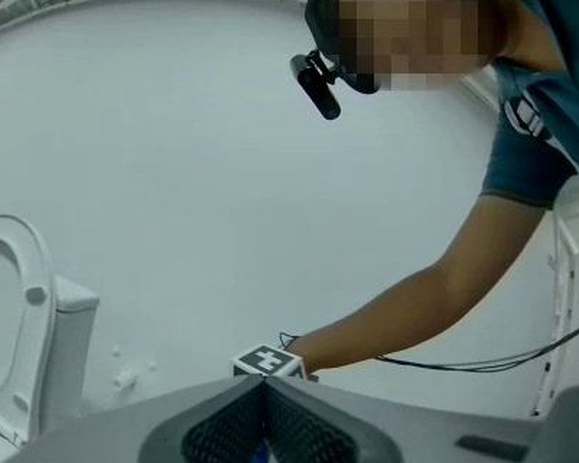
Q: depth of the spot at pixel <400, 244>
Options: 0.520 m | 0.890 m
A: 0.890 m
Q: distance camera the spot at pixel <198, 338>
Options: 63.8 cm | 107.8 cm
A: 63.8 cm
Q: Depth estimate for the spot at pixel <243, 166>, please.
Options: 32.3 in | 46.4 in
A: 32.3 in
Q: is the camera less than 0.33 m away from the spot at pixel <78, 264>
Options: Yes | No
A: No
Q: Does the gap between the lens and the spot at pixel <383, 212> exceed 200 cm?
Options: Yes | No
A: No
